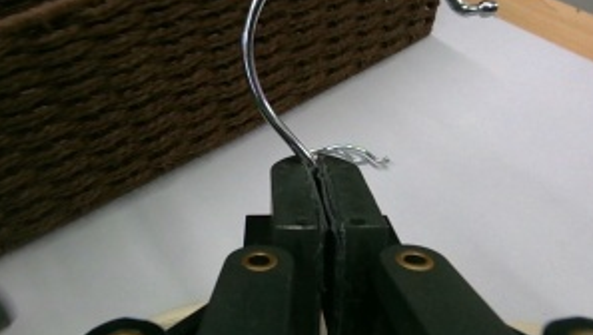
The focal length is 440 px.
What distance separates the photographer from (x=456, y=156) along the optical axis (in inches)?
10.80

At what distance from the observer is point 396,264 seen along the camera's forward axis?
72 mm

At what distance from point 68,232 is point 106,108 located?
0.083m

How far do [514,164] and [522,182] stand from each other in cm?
1.4

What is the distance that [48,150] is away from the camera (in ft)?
0.690

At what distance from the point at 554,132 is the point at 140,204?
0.264 meters

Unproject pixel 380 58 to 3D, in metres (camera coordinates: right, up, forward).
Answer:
(0.062, 0.082, 0.328)

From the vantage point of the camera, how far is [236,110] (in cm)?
26.7

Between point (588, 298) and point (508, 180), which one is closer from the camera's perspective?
point (588, 298)

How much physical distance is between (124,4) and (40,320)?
162mm

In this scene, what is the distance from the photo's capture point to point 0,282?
228 millimetres

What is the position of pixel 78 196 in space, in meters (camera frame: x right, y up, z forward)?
(-0.121, -0.016, 0.235)

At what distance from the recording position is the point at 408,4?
12.28 inches

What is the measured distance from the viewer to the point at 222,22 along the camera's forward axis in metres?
0.225

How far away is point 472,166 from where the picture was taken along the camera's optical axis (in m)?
0.269

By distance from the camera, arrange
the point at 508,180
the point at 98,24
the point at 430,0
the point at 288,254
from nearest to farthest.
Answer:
the point at 288,254 < the point at 98,24 < the point at 508,180 < the point at 430,0

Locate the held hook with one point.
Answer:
(250,40)

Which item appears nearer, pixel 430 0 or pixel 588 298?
pixel 588 298
